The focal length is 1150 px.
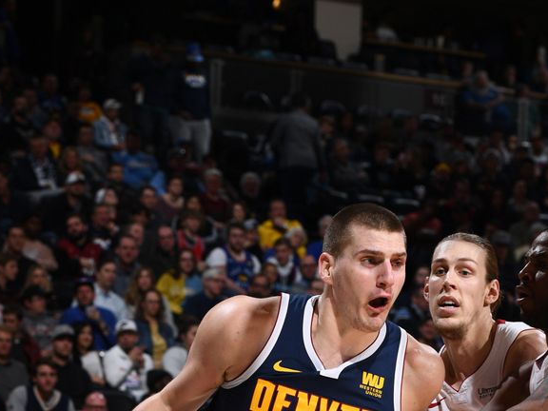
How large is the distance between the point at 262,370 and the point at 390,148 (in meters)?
12.5

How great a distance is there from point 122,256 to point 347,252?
7.42m

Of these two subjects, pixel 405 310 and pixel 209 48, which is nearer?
pixel 405 310

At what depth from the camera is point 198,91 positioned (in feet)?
50.2

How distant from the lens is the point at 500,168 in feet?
54.8

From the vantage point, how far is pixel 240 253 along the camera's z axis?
41.4 feet

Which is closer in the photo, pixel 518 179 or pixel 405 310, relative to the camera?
pixel 405 310

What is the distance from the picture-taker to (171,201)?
1319 centimetres

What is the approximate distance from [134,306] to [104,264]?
50 centimetres

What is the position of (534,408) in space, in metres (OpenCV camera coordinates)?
(0.90, 0.70, 3.97)

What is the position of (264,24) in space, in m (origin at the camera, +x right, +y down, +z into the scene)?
(-0.15, -3.02, 19.25)

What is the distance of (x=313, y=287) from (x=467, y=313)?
7.51m

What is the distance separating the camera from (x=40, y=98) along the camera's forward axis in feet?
49.2

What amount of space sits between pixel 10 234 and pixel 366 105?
7.81m

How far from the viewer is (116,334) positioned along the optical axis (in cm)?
1059

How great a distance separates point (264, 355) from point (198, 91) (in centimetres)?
1116

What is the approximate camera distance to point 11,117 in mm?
13754

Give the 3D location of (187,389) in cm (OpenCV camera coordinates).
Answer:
(-33, 70, 437)

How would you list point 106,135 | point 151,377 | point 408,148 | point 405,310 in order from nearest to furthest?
point 151,377, point 405,310, point 106,135, point 408,148

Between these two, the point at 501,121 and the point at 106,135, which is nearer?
the point at 106,135

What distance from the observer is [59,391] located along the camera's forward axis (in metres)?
9.80

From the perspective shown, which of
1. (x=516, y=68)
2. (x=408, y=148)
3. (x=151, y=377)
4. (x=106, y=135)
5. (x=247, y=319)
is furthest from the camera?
(x=516, y=68)

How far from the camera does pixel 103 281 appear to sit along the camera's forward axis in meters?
11.2
